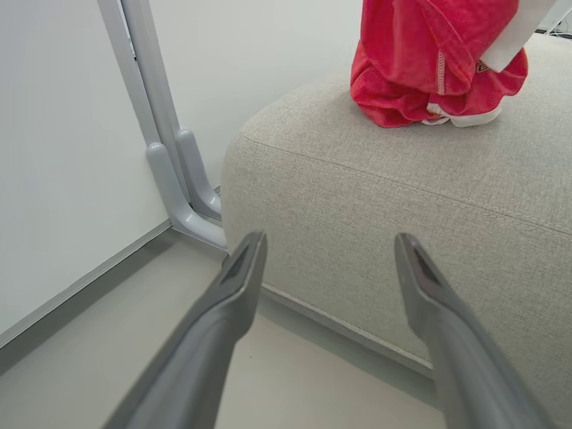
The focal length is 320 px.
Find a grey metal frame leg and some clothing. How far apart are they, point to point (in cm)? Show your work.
Grey metal frame leg: at (184, 182), depth ~ 65.6 cm
Clothing: at (425, 66), depth ~ 29.2 cm
Offset in the image plane ~ 38.0 cm
Depth offset = 65.6 - 29.2 = 36.4 cm
Distance = sqrt(offset in the image plane**2 + depth offset**2) = sqrt(38.0**2 + 36.4**2) = 52.6 cm
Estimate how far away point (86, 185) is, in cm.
49.4
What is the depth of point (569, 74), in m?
0.51
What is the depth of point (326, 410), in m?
0.45
